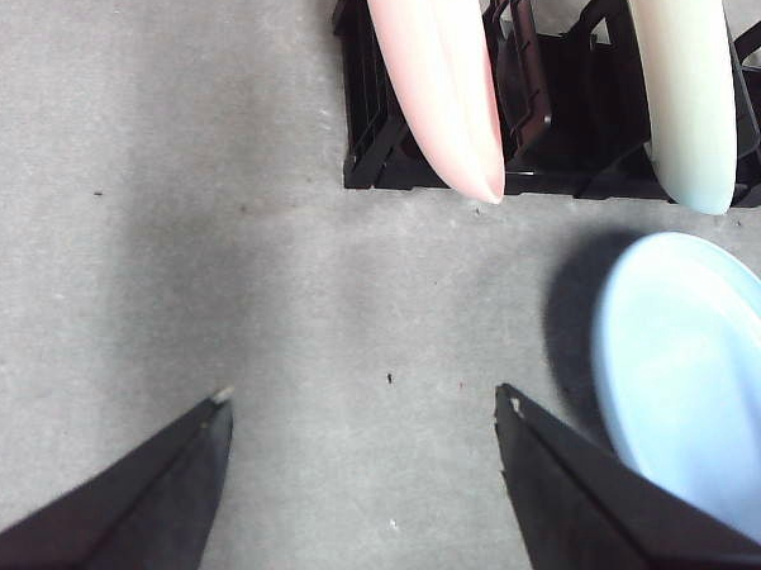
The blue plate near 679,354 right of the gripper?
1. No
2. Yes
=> 2
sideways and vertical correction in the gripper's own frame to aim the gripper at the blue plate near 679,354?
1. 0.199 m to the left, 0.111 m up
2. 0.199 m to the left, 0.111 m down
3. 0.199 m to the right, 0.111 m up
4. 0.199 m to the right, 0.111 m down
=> 4
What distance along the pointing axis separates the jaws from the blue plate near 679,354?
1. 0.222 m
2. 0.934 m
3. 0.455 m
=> 1
